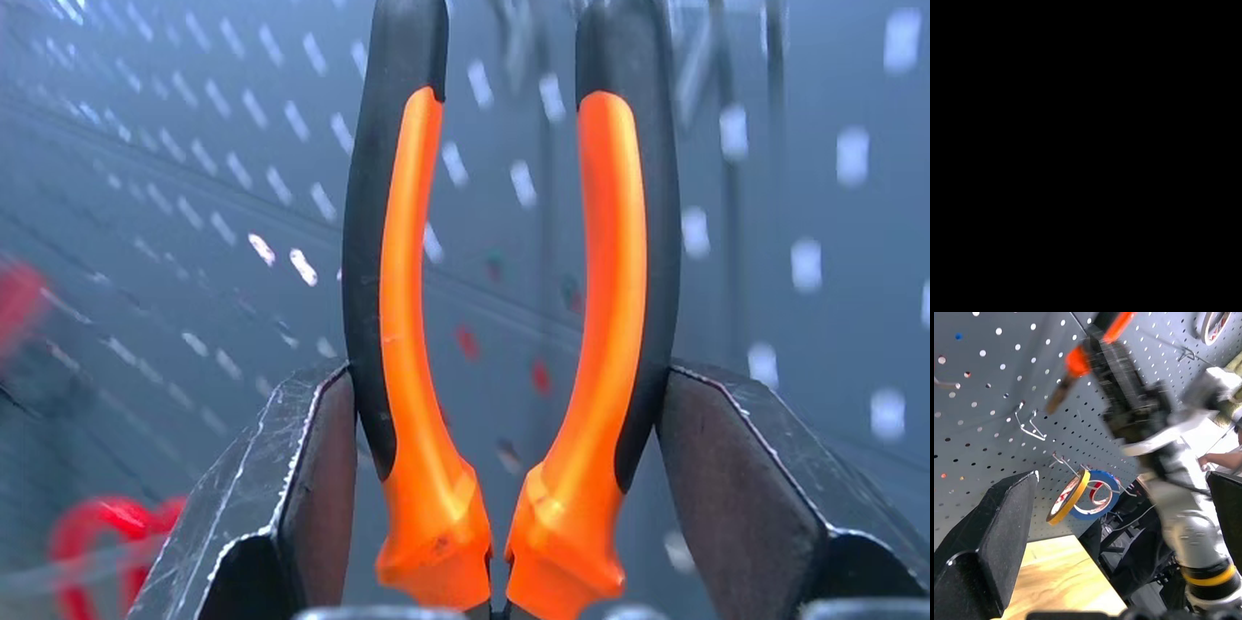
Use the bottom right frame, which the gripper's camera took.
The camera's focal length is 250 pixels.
- How far into the scene is the surface at (1056,374), counting from the camera, in cm? A rough figure will do. Just the number.
= 30
- Range to the surface at (1193,550), in cm? A rough figure will do. Just the number.
= 25
- What's the as-the-crow-flies distance from the surface at (966,590) to the surface at (984,389), in cm? A rough figure will do. Just the number.
= 23
- What is the distance between the camera and the surface at (938,483), in cm? A rough figure will do. Just the number.
= 30
- Check whether the distance from the camera to the surface at (976,431) exceeds 38 centimeters. (Y/N)
= N.
- what depth is the surface at (984,389) at
In cm, please. A rough figure will do. Just the number.
= 26
- Let me know the depth of the surface at (966,590). In cm, please. A rough figure will do. Just the number.
= 6
